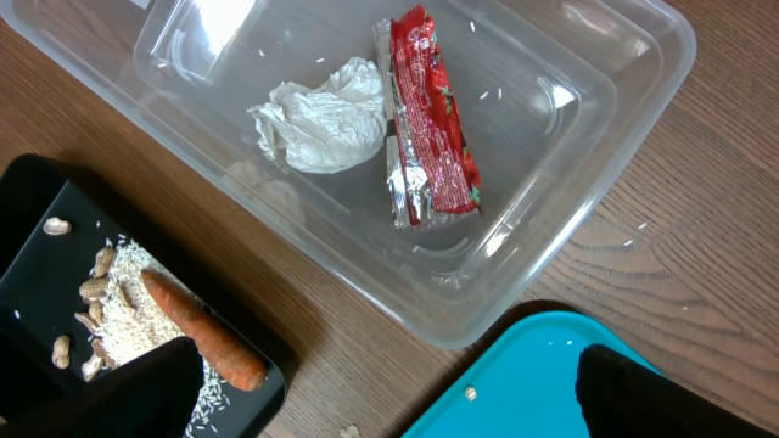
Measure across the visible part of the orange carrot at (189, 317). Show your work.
Real size ≈ 13.1 cm
Edges: (143, 271), (259, 386)
Size in pixels = √((259 − 143)² + (386 − 271)²) = 163 px
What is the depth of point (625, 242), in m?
0.277
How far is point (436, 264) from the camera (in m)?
0.291
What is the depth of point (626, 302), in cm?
27.9
